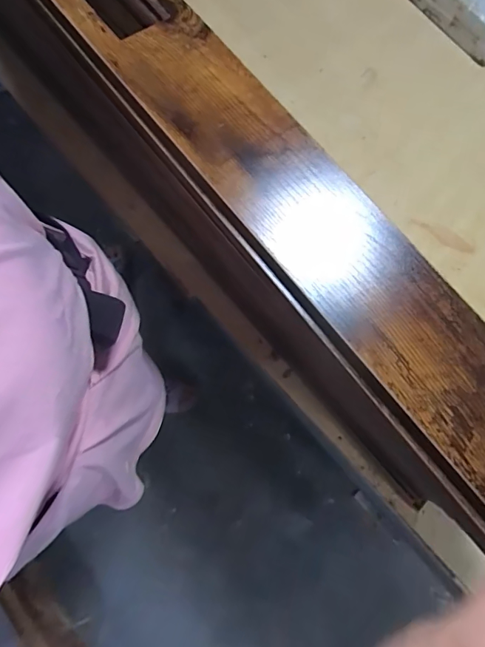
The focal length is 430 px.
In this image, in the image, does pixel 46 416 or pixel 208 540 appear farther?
pixel 208 540

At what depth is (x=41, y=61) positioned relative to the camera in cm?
48.9

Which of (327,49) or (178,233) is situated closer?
(178,233)

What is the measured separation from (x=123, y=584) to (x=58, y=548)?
18.4 cm

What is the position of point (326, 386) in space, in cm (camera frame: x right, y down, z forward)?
(9.3, 6.2, 47.6)

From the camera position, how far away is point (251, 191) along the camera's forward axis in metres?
0.296

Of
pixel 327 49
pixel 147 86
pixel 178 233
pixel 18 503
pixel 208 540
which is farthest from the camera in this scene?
pixel 208 540

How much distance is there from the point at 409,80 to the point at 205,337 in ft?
3.004

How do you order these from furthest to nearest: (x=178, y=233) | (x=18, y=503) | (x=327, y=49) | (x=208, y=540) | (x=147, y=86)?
1. (x=208, y=540)
2. (x=327, y=49)
3. (x=178, y=233)
4. (x=147, y=86)
5. (x=18, y=503)

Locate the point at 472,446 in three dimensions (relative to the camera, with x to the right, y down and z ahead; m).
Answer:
(0.146, 0.075, 0.274)

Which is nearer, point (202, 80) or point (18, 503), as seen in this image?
point (18, 503)

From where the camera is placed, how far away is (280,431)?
1293mm

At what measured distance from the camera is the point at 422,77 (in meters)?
0.558

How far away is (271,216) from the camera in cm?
29.4

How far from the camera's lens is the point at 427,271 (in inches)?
11.40

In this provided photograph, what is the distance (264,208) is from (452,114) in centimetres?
45.0

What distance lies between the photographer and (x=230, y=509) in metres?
1.276

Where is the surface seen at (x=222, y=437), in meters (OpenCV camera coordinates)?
(-0.041, 0.294, 1.313)

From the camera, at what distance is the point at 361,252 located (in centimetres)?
29.1

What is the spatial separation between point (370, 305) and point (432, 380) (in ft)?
0.206

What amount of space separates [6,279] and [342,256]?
20.6cm

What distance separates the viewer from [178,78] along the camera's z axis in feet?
1.016

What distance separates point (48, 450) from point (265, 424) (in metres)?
1.051
